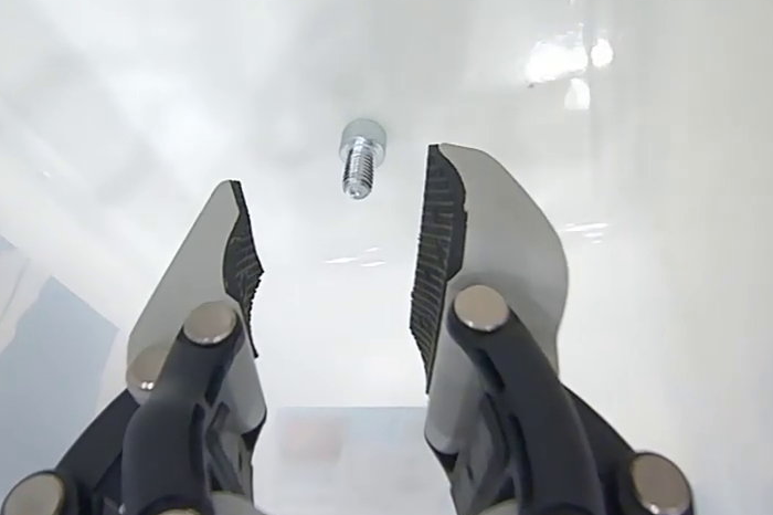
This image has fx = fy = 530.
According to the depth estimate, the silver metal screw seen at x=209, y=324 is 3.4 inches from the camera.
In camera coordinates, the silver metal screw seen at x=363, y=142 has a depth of 5.8 inches.
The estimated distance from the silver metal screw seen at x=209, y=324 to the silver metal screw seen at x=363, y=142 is 2.9 inches.
